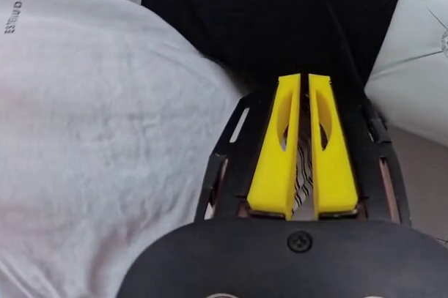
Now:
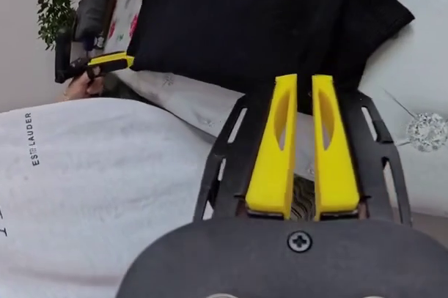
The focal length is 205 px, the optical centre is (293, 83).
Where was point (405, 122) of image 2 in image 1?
[439, 32]
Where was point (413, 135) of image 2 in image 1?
[445, 45]
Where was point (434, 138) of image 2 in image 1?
out of view
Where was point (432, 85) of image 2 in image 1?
out of view
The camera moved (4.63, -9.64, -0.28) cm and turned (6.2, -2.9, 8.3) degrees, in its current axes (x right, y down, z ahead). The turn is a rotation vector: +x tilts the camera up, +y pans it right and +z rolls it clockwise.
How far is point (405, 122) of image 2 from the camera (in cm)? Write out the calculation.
Same point in image 1: (439, 32)
Lens distortion: too large to triangulate
Depth by eye ≈ 18.7 cm
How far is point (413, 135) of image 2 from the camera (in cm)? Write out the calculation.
Same point in image 1: (445, 45)
Lens distortion: too large to triangulate
Depth by eye ≈ 18.2 cm
